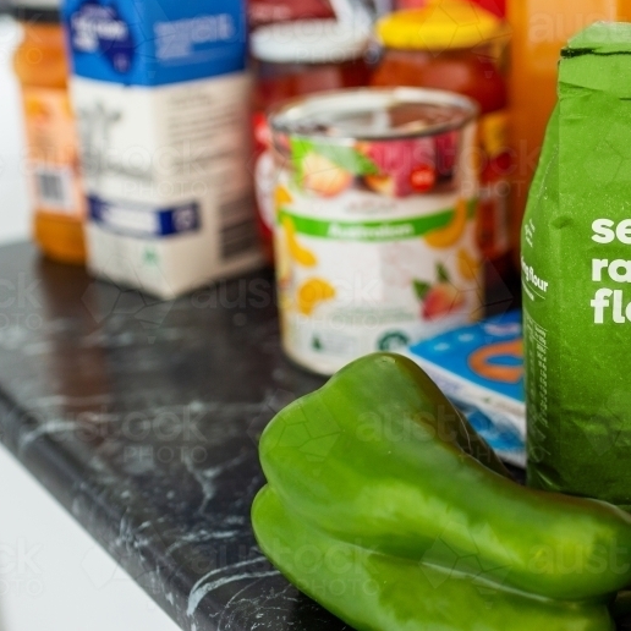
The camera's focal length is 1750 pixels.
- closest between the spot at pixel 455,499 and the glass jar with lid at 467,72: spot at pixel 455,499
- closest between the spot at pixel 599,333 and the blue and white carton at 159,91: spot at pixel 599,333
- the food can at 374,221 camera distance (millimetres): 701
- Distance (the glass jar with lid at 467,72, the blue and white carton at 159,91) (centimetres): 13.9
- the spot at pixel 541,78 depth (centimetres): 78.5
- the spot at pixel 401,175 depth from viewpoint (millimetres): 704
